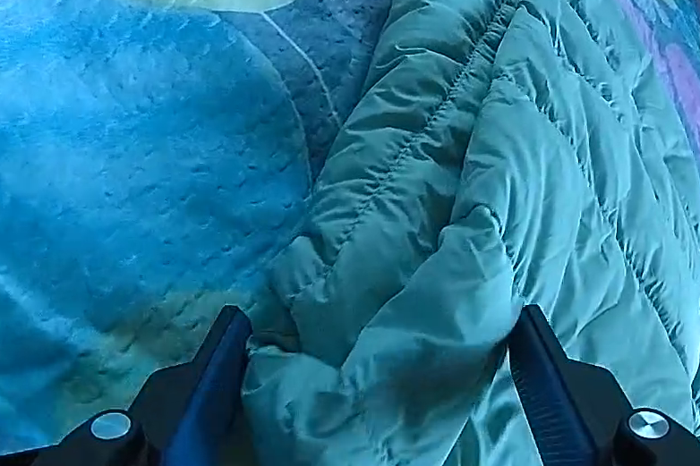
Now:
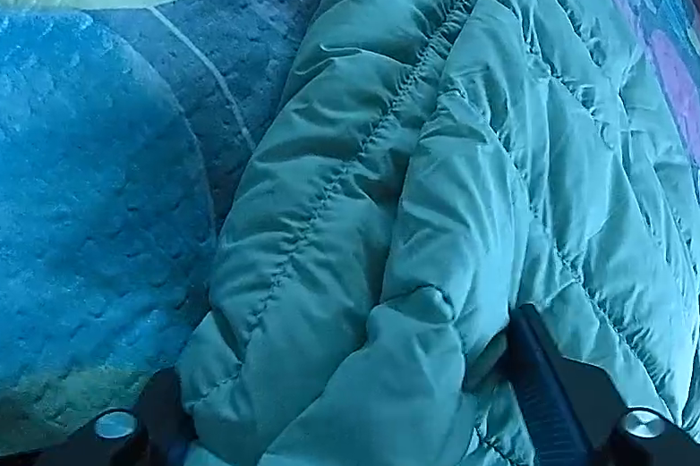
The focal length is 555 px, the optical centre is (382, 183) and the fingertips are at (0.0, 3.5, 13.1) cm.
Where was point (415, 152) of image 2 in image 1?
[474, 122]
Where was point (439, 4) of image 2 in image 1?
[481, 17]
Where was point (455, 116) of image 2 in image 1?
[504, 93]
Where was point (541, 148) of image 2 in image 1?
[580, 121]
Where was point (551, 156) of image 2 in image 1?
[589, 129]
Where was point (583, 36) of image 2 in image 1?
[600, 44]
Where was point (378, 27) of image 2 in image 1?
[438, 32]
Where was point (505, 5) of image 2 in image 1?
[536, 17]
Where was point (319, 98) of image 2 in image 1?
[395, 85]
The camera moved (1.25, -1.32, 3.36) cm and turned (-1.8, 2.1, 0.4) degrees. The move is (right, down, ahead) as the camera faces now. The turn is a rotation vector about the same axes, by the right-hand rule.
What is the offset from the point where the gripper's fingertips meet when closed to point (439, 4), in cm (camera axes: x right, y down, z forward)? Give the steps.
Match in image 1: (481, 17)
Lens distortion: too large to triangulate
Depth ≈ 15.3 cm
Right of the camera ≈ 1.6 cm
Down from the camera ≈ -5.1 cm
Offset = (right, down, depth) - fingertips = (1.6, -5.1, 15.3) - (0.0, 3.5, 13.1) = (1.6, -8.6, 2.2) cm
Between the fingers? no
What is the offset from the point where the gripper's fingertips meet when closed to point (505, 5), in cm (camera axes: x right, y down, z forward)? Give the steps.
Match in image 1: (536, 17)
Lens distortion: too large to triangulate
Depth ≈ 15.5 cm
Right of the camera ≈ 3.6 cm
Down from the camera ≈ -5.2 cm
Offset = (right, down, depth) - fingertips = (3.6, -5.2, 15.5) - (0.0, 3.5, 13.1) = (3.6, -8.7, 2.4) cm
Between the fingers? no
